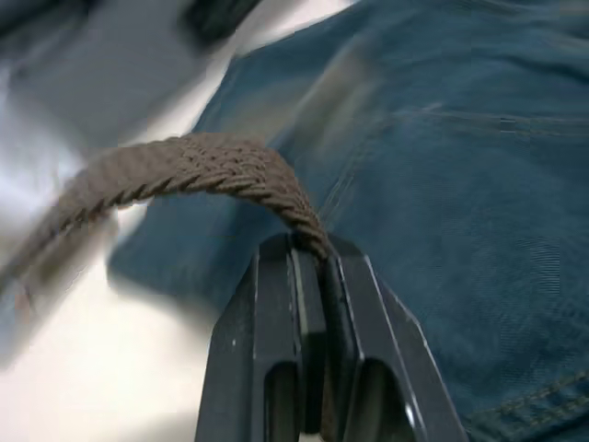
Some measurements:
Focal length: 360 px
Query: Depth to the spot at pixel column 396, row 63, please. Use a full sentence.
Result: The spot at pixel column 396, row 63 sits 27.4 centimeters from the camera.
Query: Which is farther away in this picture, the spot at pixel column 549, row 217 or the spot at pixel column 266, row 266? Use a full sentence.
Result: In this photo, of the spot at pixel column 549, row 217 and the spot at pixel column 266, row 266, the more distant one is the spot at pixel column 549, row 217.
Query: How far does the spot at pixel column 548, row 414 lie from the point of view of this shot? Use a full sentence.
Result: In this image, the depth of the spot at pixel column 548, row 414 is roughly 12.4 centimeters.
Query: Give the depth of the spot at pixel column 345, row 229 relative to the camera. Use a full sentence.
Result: From where the picture was taken, the spot at pixel column 345, row 229 is about 21.6 centimeters away.
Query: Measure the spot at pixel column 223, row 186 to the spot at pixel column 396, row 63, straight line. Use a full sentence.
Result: The distance of the spot at pixel column 223, row 186 from the spot at pixel column 396, row 63 is about 24.8 centimeters.
